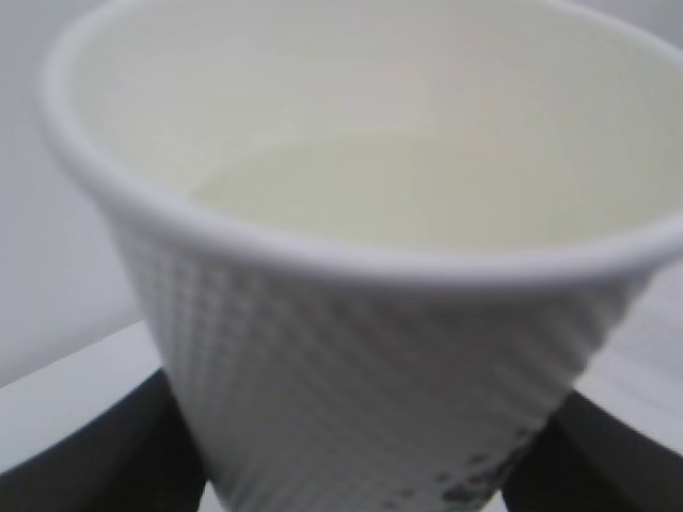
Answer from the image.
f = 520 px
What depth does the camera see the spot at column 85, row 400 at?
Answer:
33.5 centimeters.
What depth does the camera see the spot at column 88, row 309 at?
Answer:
40.2 centimeters.
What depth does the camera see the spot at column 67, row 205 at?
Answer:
35.6 centimeters.
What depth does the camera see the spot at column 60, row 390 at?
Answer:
34.2 centimeters.
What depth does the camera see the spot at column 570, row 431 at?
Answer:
8.0 centimeters.
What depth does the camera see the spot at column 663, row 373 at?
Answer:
34.2 centimeters.
